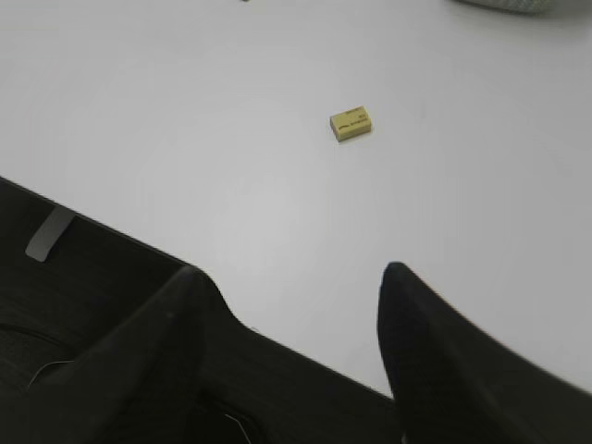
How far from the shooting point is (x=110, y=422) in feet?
0.204

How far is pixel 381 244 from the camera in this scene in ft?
1.147

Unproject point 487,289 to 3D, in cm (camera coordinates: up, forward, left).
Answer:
(-6.1, 33.1, -13.7)

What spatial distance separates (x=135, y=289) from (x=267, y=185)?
74.2 centimetres

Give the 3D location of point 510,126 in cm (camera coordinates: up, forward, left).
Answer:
(6.8, 39.1, -18.2)

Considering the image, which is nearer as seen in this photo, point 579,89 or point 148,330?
point 148,330

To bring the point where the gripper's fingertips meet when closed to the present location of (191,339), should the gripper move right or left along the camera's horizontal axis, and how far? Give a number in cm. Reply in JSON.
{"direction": "left", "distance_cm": 2.3}

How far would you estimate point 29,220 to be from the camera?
3.575 ft

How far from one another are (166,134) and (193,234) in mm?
102

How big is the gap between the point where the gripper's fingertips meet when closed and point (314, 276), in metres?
0.223

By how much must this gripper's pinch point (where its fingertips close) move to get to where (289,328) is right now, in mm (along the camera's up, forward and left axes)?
(-63, 205, 5)

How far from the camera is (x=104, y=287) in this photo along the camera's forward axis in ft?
3.328

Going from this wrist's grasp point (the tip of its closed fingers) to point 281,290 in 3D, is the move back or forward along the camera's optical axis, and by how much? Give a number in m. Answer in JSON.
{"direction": "forward", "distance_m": 0.217}

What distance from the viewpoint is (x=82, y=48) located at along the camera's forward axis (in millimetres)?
455

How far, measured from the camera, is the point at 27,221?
1089 millimetres

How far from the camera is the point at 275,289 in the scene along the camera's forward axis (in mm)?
339

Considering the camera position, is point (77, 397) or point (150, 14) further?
point (150, 14)

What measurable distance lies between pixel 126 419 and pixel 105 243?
3.523ft

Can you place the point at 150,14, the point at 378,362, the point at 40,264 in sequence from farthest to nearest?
the point at 40,264 > the point at 150,14 > the point at 378,362

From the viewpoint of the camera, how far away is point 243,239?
0.357 metres

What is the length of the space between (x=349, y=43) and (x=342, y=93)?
6.1cm

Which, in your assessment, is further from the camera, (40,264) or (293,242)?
(40,264)

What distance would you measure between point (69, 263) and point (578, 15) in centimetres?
104.1

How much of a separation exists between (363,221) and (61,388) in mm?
303

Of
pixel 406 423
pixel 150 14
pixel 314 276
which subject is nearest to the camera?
pixel 406 423

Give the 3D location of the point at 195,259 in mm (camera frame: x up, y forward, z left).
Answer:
(-42, 353, 79)

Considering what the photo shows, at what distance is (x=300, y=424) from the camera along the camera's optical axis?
34.96 inches
